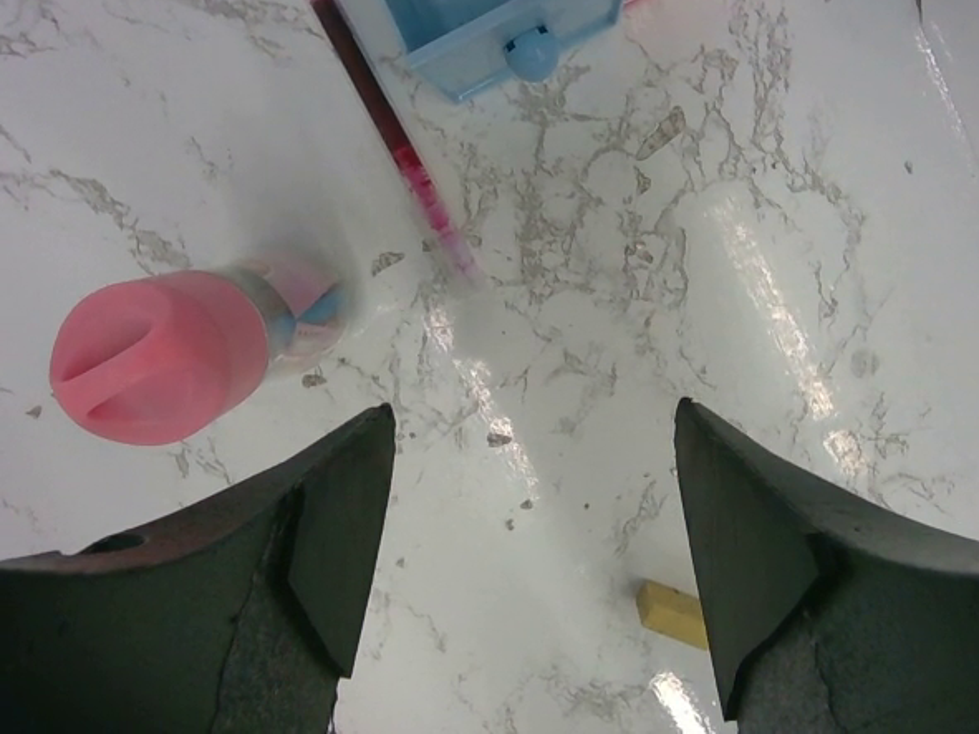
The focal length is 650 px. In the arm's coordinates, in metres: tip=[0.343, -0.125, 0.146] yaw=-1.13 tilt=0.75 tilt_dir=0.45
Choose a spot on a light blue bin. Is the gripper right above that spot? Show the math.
Light blue bin: at (476, 33)
Going straight down, the gripper lands at: (539, 341)
Gap right in the picture: about -0.017 m
Gap up in the picture: about 0.102 m
Picture right, in the arm's axes = (cos(yaw), sin(yaw)) = (cos(-1.13), sin(-1.13)) = (0.427, -0.904)
Picture up, in the arm's axes = (-sin(yaw), cos(yaw)) = (0.904, 0.427)
Move = gap right * picture right + gap up * picture up = -0.017 * (0.427, -0.904) + 0.102 * (0.904, 0.427) = (0.085, 0.059) m
Goal = tip + move = (0.343, -0.125) + (0.085, 0.059) = (0.428, -0.066) m
Length of the move = sqrt(0.085^2 + 0.059^2) = 0.103 m
Lined up (within 0.02 m)? 0.103 >= 0.02, so no
